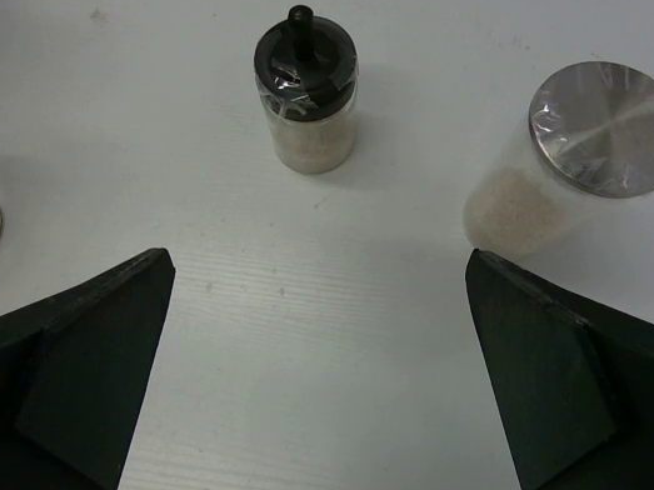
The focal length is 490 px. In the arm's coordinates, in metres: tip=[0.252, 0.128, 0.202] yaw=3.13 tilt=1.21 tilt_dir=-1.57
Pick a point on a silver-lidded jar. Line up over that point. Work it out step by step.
Silver-lidded jar: pixel (602, 143)
Going straight down, the gripper lands at: (333, 324)
Gap right in the picture ≈ 0.122 m
Gap up in the picture ≈ 0.062 m
Picture right, in the arm's axes = (cos(yaw), sin(yaw)) = (cos(3.13), sin(3.13)) = (-1.000, 0.012)
Picture up, in the arm's axes = (-sin(yaw), cos(yaw)) = (-0.012, -1.000)
Move = gap right · picture right + gap up · picture up = 0.122 · (-1.000, 0.012) + 0.062 · (-0.012, -1.000) = (-0.123, -0.061) m
New position = tip + move = (0.252, 0.128) + (-0.123, -0.061) = (0.129, 0.067) m
Length of the move = √((-0.123)² + (-0.061)²) = 0.137 m
Lined up before the move (within 0.02 m)? 0.137 ≥ 0.02, so no
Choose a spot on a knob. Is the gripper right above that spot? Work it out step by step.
Knob: pixel (303, 38)
Going straight down, the gripper lands at: (333, 324)
Gap right in the picture ≈ -0.012 m
Gap up in the picture ≈ 0.138 m
Picture right, in the arm's axes = (cos(yaw), sin(yaw)) = (cos(3.13), sin(3.13)) = (-1.000, 0.012)
Picture up, in the arm's axes = (-sin(yaw), cos(yaw)) = (-0.012, -1.000)
Move = gap right · picture right + gap up · picture up = -0.012 · (-1.000, 0.012) + 0.138 · (-0.012, -1.000) = (0.010, -0.138) m
New position = tip + move = (0.252, 0.128) + (0.010, -0.138) = (0.262, -0.010) m
Length of the move = √(0.010² + (-0.138)²) = 0.138 m
Lined up (within 0.02 m)? 0.138 ≥ 0.02, so no
